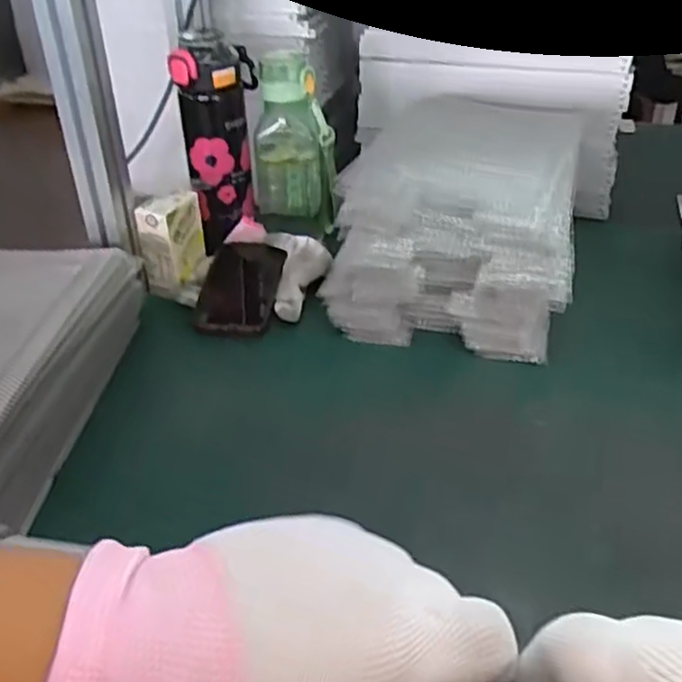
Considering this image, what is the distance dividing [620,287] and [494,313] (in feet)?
0.837

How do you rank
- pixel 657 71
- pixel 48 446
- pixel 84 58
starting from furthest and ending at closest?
pixel 657 71 → pixel 84 58 → pixel 48 446

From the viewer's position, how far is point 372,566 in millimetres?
235

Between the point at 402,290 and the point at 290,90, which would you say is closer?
the point at 402,290

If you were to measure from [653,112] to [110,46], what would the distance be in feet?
7.208

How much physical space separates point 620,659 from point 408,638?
0.187ft

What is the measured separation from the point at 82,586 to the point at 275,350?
58.5 centimetres

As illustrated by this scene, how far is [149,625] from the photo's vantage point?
0.641ft

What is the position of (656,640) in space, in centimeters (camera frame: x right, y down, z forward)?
(8.7, 8.2, 19.9)

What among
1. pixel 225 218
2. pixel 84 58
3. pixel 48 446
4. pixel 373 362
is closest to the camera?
pixel 48 446

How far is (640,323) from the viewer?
0.816 metres

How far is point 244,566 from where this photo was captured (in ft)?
0.704

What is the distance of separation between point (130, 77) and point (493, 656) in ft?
2.983

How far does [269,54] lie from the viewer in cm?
82.3

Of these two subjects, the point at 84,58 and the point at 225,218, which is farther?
the point at 225,218

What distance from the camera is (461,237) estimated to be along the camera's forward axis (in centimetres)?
68.6

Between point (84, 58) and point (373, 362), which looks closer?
point (84, 58)

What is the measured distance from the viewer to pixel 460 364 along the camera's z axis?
2.617 ft

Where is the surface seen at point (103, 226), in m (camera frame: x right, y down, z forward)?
(-0.252, -0.121, 0.768)

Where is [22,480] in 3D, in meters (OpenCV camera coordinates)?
(-0.251, 0.110, 0.570)

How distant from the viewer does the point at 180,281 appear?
0.823 m

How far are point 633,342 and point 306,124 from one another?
0.446 m

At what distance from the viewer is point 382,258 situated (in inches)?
26.87
